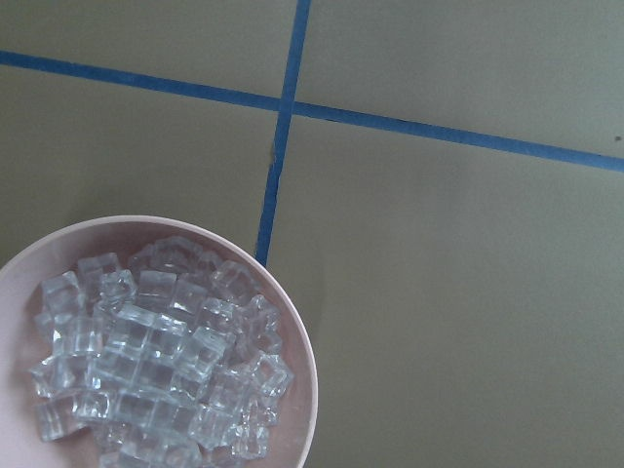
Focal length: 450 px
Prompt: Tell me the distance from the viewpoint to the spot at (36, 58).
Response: 13.3 inches

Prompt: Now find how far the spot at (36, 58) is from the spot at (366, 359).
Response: 13.4 inches

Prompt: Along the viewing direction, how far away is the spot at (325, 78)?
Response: 13.7 inches

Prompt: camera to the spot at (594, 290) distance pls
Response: 14.2 inches

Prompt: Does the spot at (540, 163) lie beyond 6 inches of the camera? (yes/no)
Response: Yes

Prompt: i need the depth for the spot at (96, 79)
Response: 13.4 inches

